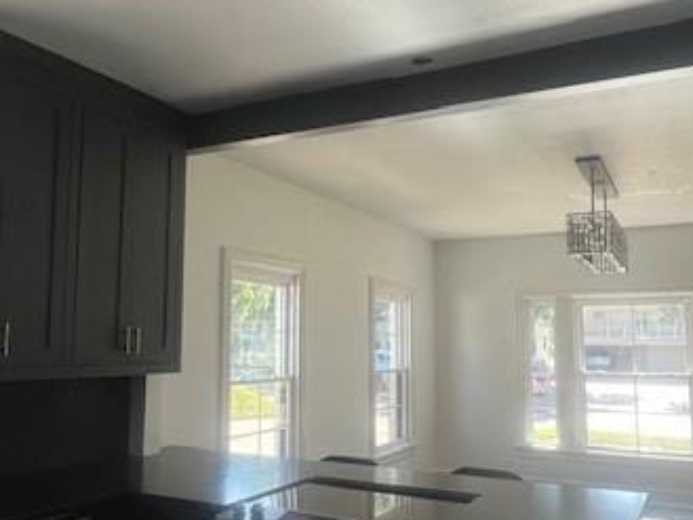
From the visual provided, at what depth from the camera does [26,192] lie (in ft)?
8.62

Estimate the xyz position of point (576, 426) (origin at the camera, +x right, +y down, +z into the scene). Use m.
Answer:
(2.25, 1.64, 6.79)

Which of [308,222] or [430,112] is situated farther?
[308,222]

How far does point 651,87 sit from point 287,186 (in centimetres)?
249

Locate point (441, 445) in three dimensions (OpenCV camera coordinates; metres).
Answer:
(1.01, 1.98, 7.34)

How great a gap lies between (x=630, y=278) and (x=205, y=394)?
4504 mm

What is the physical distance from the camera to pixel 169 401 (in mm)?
3652

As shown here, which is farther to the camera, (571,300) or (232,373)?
(571,300)

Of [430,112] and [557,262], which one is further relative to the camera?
[557,262]

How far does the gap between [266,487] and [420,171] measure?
2501mm

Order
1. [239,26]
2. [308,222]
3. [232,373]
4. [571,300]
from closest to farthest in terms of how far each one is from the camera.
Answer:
[239,26] < [232,373] < [308,222] < [571,300]

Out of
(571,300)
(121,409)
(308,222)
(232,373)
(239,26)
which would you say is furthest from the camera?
(571,300)

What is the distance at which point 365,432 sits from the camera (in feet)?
18.5

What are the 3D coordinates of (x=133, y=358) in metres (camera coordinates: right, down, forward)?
(-0.95, 0.44, 3.06)

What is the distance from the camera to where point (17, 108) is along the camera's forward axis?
2.61 meters

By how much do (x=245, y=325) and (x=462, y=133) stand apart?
1.80 meters

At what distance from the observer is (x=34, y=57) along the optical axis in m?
2.68

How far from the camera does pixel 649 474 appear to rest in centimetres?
640

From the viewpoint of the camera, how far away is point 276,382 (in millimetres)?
4610

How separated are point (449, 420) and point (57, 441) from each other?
4970 mm

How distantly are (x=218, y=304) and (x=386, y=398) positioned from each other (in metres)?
2.79

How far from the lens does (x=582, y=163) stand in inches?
166

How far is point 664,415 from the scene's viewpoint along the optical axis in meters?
6.46
